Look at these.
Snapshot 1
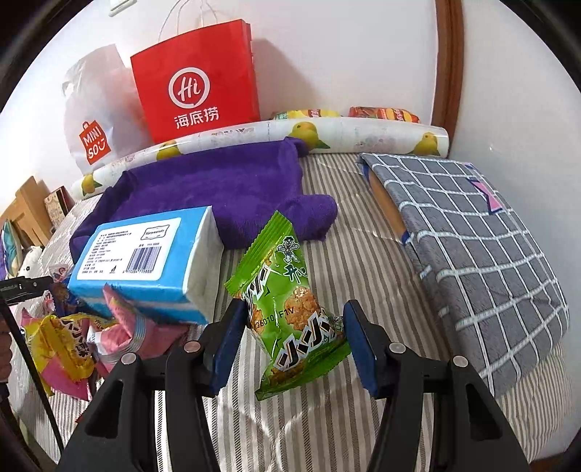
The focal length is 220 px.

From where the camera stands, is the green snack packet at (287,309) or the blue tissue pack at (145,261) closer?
The green snack packet.
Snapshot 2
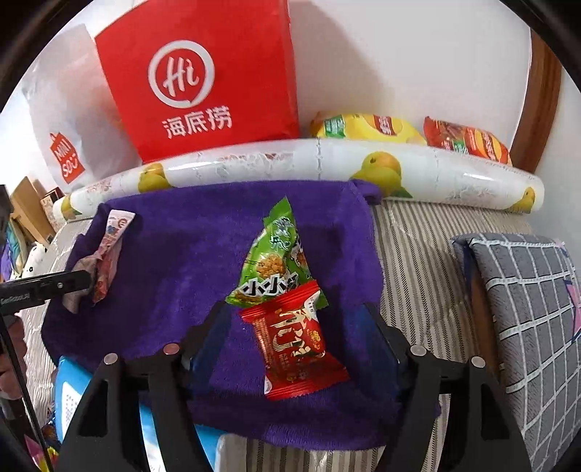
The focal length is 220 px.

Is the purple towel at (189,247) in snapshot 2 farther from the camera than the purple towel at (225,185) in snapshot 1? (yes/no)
No.
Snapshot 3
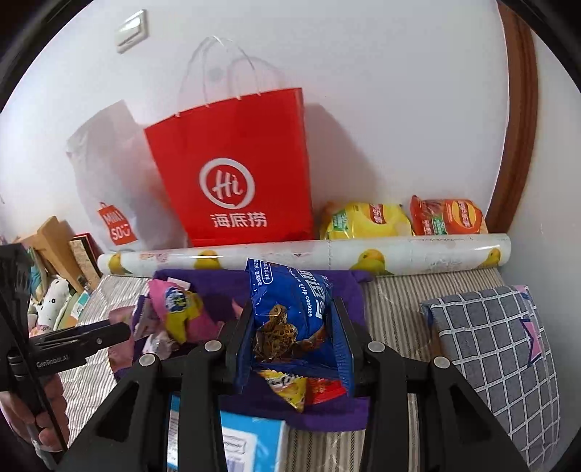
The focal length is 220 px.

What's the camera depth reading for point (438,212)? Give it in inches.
14.5 inches.
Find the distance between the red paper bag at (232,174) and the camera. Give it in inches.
11.4 inches.
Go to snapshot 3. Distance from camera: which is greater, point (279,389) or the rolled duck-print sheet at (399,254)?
The rolled duck-print sheet at (399,254).
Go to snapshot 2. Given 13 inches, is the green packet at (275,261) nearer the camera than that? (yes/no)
Yes.
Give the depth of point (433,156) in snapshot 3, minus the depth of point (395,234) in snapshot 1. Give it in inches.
4.9 inches.
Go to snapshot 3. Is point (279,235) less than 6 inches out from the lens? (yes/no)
No.
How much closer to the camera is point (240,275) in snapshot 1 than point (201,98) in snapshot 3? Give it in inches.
8.1 inches.
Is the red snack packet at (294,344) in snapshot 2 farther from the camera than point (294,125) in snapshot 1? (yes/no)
No.
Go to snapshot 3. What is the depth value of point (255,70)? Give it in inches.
11.2 inches.
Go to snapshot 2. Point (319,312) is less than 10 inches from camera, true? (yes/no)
Yes.
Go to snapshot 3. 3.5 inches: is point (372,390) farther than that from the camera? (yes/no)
No.
